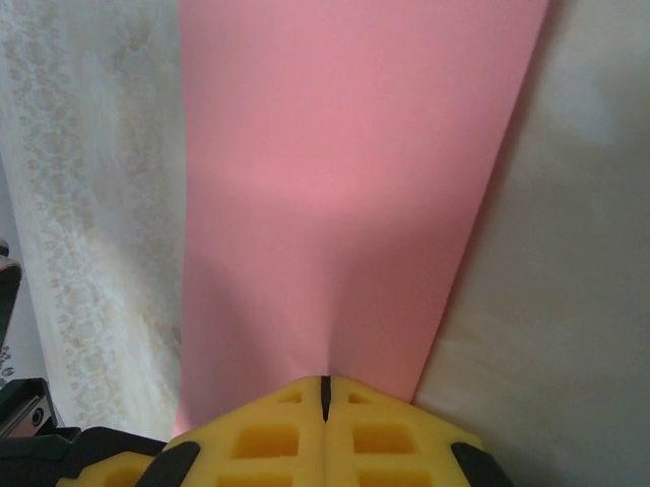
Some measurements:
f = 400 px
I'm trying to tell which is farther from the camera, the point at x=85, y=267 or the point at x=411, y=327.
the point at x=85, y=267
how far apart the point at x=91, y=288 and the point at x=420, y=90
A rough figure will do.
270 millimetres
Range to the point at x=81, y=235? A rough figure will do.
260 millimetres
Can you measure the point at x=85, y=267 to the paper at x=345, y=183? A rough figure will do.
250 millimetres
